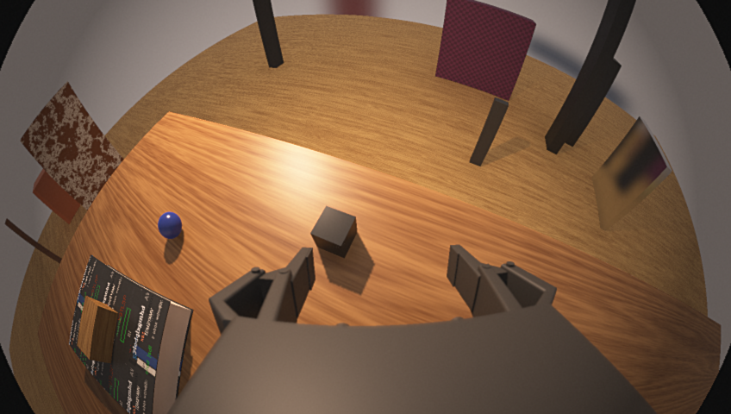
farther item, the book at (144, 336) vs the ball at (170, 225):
the ball
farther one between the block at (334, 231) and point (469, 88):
point (469, 88)
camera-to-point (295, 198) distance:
23.9 cm
